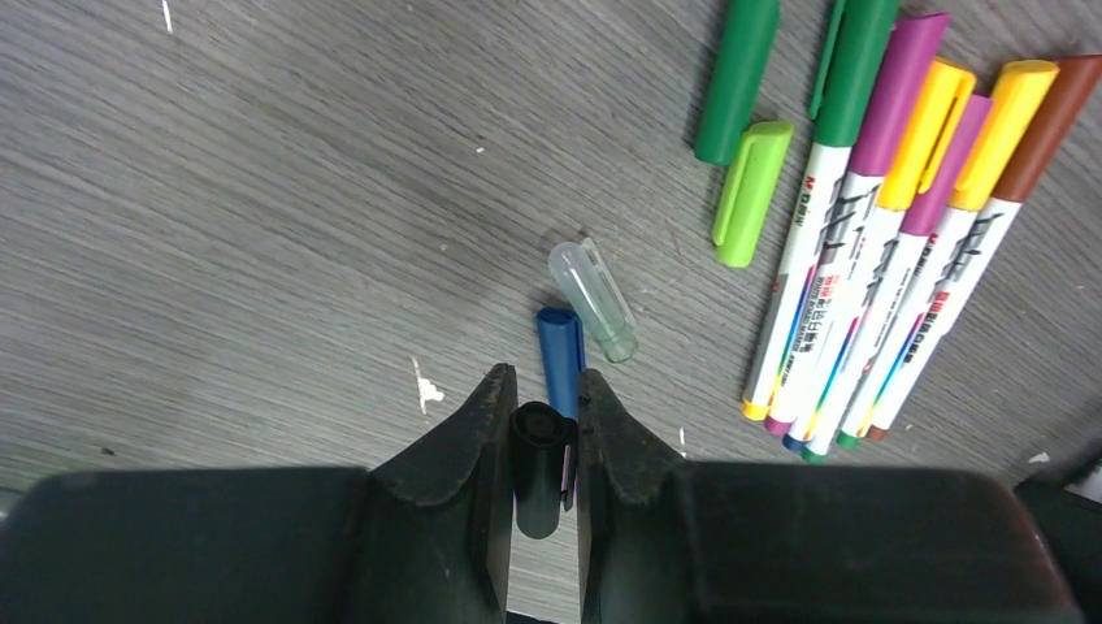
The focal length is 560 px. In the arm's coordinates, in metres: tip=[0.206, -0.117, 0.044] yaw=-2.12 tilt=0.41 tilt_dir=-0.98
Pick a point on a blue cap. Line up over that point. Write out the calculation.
Blue cap: pixel (556, 321)
Spot straight below the gripper: (524, 320)
Gap right in the picture ≈ 0.009 m
Gap up in the picture ≈ 0.003 m
Picture right, in the arm's axes = (cos(yaw), sin(yaw)) = (cos(-2.12), sin(-2.12)) = (-0.522, -0.853)
Picture up, in the arm's axes = (-sin(yaw), cos(yaw)) = (0.853, -0.522)
Move = gap right × picture right + gap up × picture up = 0.009 × (-0.522, -0.853) + 0.003 × (0.853, -0.522) = (-0.002, -0.009) m
Goal = tip + move = (0.206, -0.117) + (-0.002, -0.009) = (0.204, -0.126) m
Length of the move = √((-0.002)² + (-0.009)²) = 0.009 m
Lined up already (within 0.02 m)? 0.009 < 0.02, so yes
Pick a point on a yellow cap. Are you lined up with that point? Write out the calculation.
Yellow cap: pixel (1027, 77)
Spot straight below the gripper: (524, 320)
Gap right in the picture ≈ 0.136 m
Gap up in the picture ≈ 0.070 m
Picture right, in the arm's axes = (cos(yaw), sin(yaw)) = (cos(-2.12), sin(-2.12)) = (-0.522, -0.853)
Picture up, in the arm's axes = (-sin(yaw), cos(yaw)) = (0.853, -0.522)
Move = gap right × picture right + gap up × picture up = 0.136 × (-0.522, -0.853) + 0.070 × (0.853, -0.522) = (-0.011, -0.153) m
Goal = tip + move = (0.206, -0.117) + (-0.011, -0.153) = (0.195, -0.270) m
Length of the move = √((-0.011)² + (-0.153)²) = 0.153 m
Lined up (within 0.02 m)? 0.153 ≥ 0.02, so no
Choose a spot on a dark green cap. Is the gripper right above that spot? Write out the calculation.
Dark green cap: pixel (851, 48)
Spot straight below the gripper: (524, 320)
Gap right in the picture ≈ 0.084 m
Gap up in the picture ≈ 0.078 m
Picture right, in the arm's axes = (cos(yaw), sin(yaw)) = (cos(-2.12), sin(-2.12)) = (-0.522, -0.853)
Picture up, in the arm's axes = (-sin(yaw), cos(yaw)) = (0.853, -0.522)
Move = gap right × picture right + gap up × picture up = 0.084 × (-0.522, -0.853) + 0.078 × (0.853, -0.522) = (0.023, -0.112) m
Goal = tip + move = (0.206, -0.117) + (0.023, -0.112) = (0.229, -0.229) m
Length of the move = √(0.023² + (-0.112)²) = 0.114 m
Lined up (within 0.02 m)? 0.114 ≥ 0.02, so no
